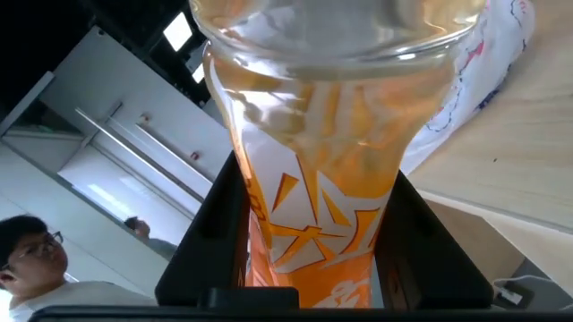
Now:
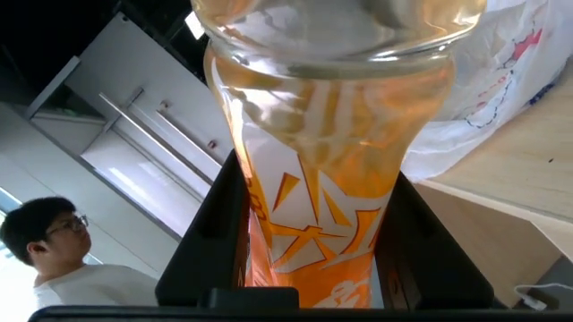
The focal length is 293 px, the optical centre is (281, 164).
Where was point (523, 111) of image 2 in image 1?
[473, 115]
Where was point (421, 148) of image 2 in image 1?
hidden
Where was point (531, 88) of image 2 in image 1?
[479, 94]
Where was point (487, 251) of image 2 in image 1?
[465, 249]
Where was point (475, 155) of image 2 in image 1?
[435, 157]
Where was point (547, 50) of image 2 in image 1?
[490, 59]
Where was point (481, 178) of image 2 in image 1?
[439, 179]
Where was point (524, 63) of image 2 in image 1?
[471, 72]
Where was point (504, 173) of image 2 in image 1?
[458, 174]
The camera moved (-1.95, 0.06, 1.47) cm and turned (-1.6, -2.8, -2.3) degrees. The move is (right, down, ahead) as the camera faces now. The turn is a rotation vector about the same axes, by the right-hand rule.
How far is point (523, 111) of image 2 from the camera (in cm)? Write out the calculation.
Same point in image 1: (473, 115)
Lens distortion: too large to triangulate
Estimated depth ≈ 35.1 cm
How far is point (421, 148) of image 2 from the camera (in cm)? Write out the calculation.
Same point in image 1: hidden, so can't triangulate
Estimated depth ≈ 44.8 cm
